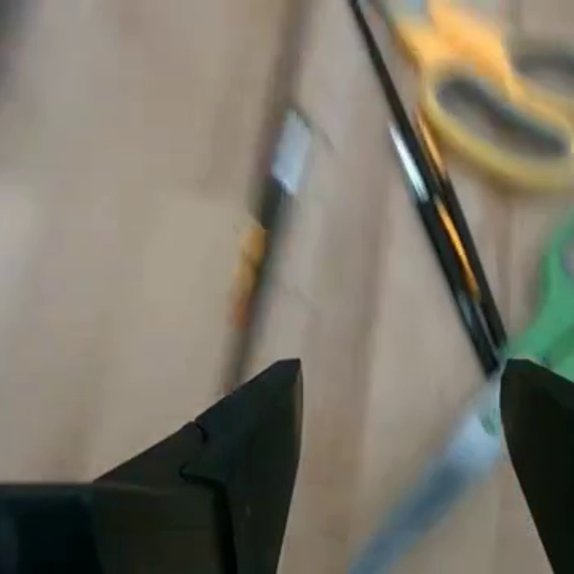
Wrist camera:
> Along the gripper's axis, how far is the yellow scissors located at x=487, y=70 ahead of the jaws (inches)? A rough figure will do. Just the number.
5
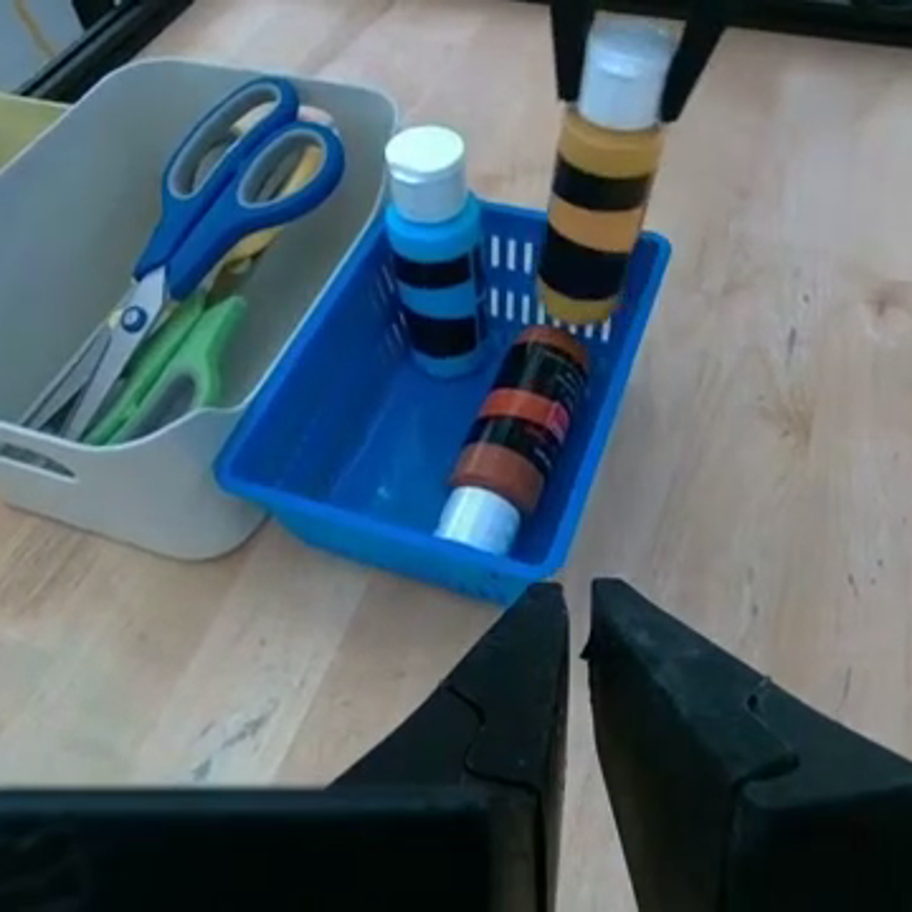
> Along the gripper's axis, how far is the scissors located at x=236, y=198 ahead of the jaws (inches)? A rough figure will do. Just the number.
10
